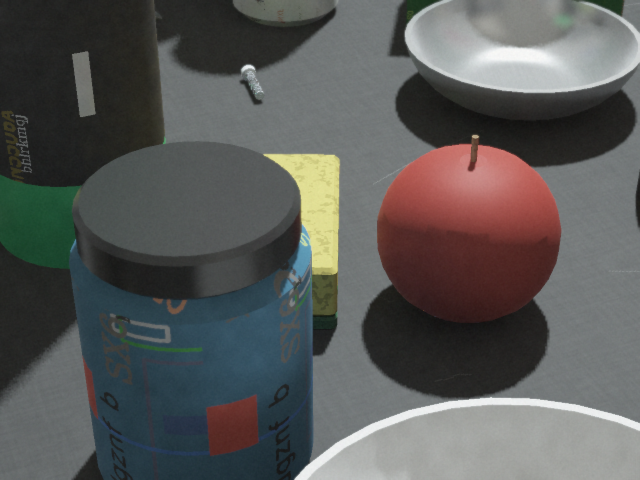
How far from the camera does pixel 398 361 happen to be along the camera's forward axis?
0.47 meters

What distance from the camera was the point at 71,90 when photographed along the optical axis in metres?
0.47

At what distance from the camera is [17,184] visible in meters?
0.50

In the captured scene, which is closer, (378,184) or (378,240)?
(378,240)

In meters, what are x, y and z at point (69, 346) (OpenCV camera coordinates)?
(-0.096, 0.041, 0.475)

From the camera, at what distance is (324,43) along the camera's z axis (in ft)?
2.28

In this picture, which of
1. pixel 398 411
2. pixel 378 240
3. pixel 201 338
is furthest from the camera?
pixel 378 240

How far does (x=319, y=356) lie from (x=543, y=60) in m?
0.27

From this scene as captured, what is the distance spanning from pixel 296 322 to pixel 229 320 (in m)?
0.03

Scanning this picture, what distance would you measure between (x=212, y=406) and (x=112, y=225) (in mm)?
61

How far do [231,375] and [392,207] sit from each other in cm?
12.7

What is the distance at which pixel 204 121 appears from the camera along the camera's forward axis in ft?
2.04

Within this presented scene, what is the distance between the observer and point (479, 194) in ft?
1.47

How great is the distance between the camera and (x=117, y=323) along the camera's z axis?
35.5 cm

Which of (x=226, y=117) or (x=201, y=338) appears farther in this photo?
(x=226, y=117)

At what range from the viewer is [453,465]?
1.257ft

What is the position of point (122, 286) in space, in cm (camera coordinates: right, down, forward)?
(-5.6, 1.3, 35.0)
